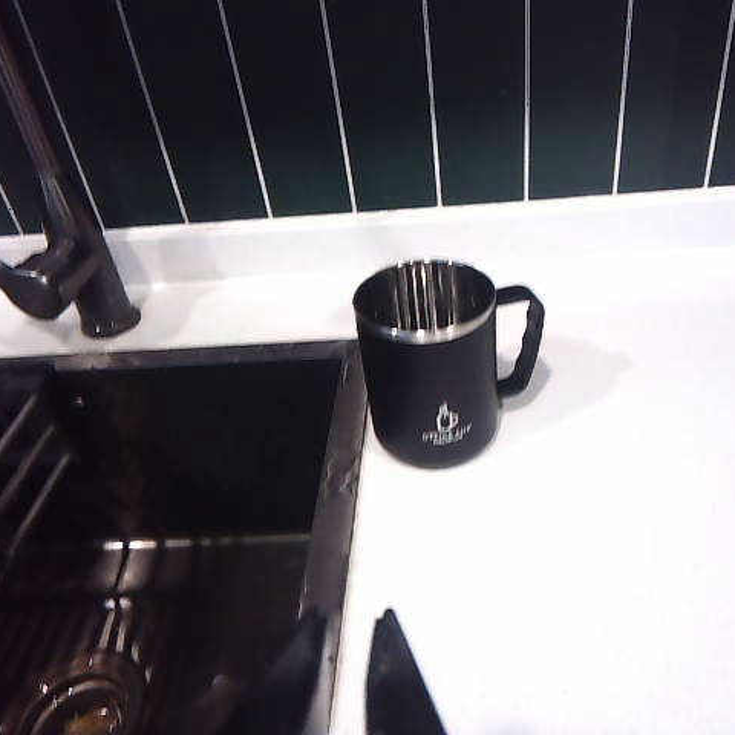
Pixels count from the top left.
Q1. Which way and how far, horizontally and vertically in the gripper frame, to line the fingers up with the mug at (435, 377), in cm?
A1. Shift 1.2 centimetres to the right and 12.9 centimetres down.

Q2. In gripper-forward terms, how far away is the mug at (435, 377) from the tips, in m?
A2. Around 0.269 metres forward.

